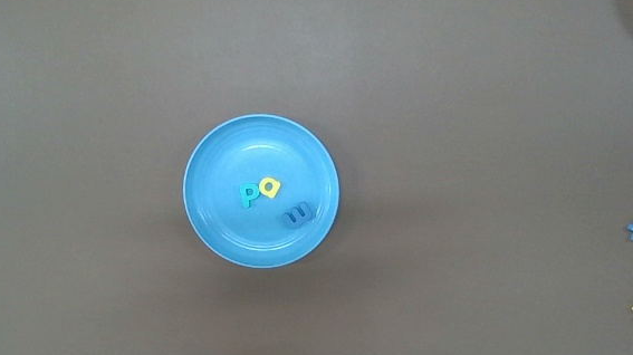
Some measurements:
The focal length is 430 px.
Is the width of the blue plate above 10 inches? (Y/N)
Answer:
N
